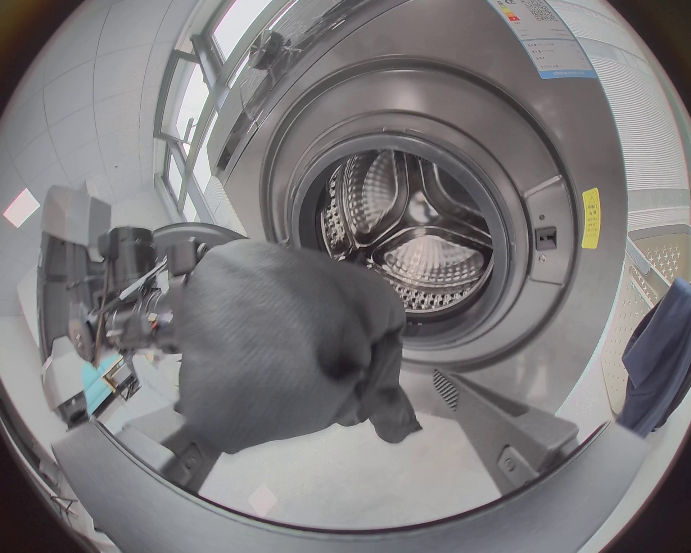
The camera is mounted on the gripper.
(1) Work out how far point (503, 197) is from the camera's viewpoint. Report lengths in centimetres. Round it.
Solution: 13 cm
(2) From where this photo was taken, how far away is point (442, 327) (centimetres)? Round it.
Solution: 27 cm
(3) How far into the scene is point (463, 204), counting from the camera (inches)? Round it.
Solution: 15 in
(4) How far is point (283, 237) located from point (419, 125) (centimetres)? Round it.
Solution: 28 cm
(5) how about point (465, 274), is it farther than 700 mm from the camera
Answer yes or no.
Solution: No
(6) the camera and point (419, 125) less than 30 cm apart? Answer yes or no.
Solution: Yes
